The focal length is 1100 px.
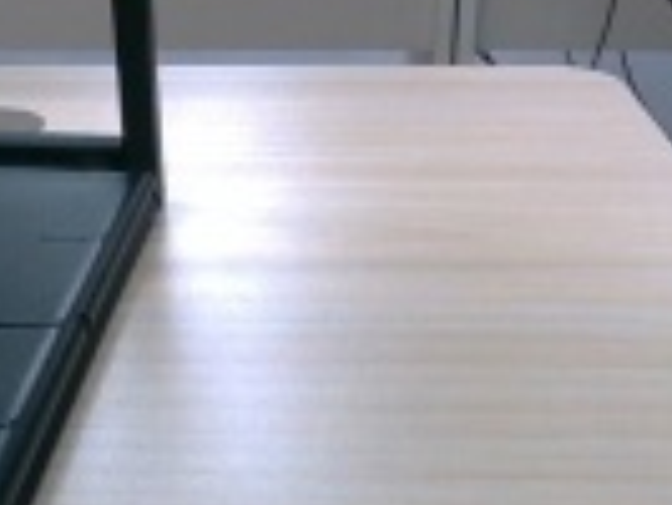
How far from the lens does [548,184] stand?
190 mm

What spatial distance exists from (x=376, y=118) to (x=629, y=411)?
0.110m

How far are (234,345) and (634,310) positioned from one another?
0.054 metres

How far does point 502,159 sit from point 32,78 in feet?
0.382

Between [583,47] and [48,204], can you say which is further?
[583,47]

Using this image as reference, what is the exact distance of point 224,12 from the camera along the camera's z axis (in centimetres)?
94.3

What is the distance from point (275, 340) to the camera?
0.139 m

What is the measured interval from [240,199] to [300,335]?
48 millimetres

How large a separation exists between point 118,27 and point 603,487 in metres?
0.099

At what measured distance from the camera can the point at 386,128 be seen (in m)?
0.218

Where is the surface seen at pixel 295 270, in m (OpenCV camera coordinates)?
(-0.006, 0.003, 0.158)

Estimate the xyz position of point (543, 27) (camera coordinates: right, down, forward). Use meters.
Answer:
(0.175, -0.189, 0.972)

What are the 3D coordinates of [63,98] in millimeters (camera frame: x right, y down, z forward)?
(-60, -33, 243)

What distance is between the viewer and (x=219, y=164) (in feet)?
0.654

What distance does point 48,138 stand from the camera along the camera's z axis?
0.184 meters

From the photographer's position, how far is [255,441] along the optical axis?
0.118m

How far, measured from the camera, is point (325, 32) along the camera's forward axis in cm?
95.7

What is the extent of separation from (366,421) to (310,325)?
0.024 m

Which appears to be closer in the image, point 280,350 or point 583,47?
point 280,350

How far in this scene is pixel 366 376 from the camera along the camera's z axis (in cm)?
13.2
